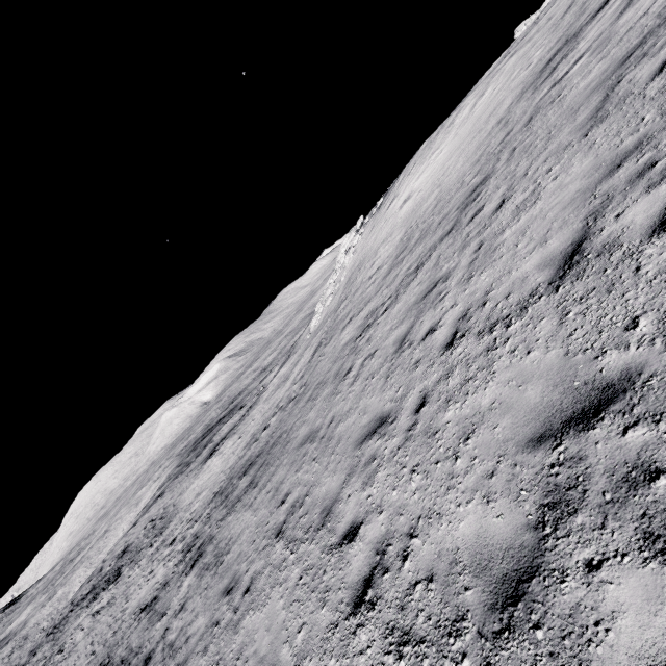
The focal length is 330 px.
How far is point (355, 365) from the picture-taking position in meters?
10.5

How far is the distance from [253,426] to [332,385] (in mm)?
13874

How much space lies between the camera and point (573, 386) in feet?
11.2

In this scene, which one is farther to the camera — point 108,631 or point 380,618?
point 108,631

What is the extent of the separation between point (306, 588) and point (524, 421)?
4.45 metres

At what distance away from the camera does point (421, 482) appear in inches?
179

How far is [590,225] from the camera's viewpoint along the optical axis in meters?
4.70

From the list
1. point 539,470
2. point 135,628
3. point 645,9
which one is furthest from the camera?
point 135,628

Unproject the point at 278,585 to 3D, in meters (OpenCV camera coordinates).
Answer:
(-1.04, 4.79, 6.32)

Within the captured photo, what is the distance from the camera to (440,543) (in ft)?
12.1

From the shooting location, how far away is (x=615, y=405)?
9.68ft

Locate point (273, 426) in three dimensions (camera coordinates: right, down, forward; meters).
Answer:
(-3.01, 4.68, 16.73)

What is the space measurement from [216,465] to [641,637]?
27524 mm

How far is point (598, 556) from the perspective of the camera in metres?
2.42

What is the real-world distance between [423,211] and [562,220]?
1014 centimetres

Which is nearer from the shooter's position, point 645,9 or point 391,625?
point 391,625

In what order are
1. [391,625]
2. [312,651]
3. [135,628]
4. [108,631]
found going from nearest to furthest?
1. [391,625]
2. [312,651]
3. [135,628]
4. [108,631]

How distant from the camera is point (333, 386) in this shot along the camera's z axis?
11.3m

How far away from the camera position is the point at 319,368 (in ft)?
49.0

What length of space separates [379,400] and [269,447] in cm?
878

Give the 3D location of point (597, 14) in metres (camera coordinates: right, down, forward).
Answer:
(8.33, -10.03, 10.48)

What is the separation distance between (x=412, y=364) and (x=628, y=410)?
4219 mm
